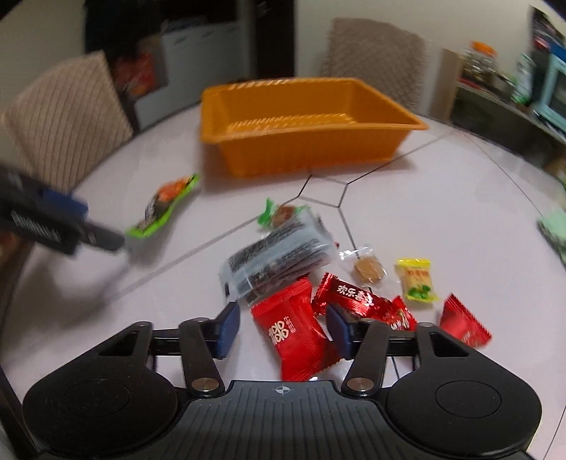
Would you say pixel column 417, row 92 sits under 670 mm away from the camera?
no

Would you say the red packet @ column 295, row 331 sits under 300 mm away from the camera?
yes

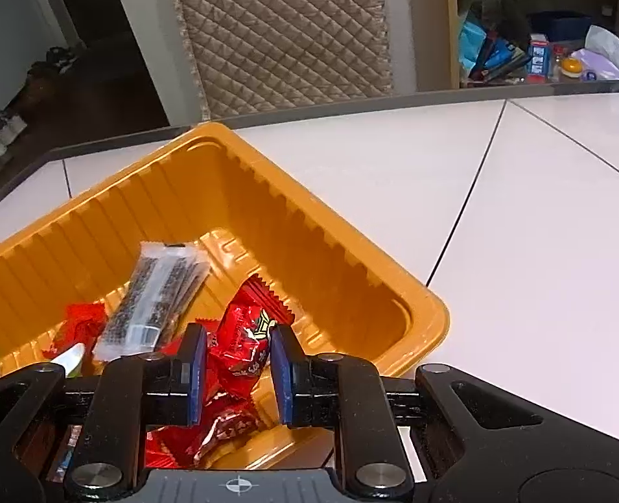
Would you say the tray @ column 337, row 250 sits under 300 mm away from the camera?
yes

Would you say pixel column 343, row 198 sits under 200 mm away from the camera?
no

